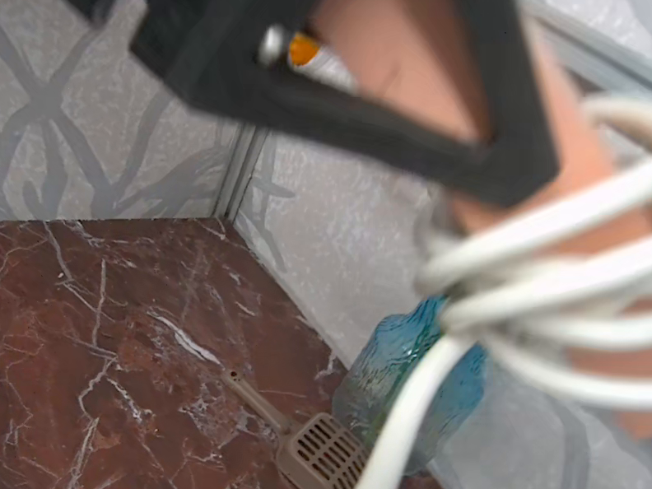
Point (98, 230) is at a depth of 678 mm.
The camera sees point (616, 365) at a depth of 141 mm.
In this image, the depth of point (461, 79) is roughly 122 mm.
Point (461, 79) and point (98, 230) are 640 mm apart.
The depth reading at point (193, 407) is 523 mm.
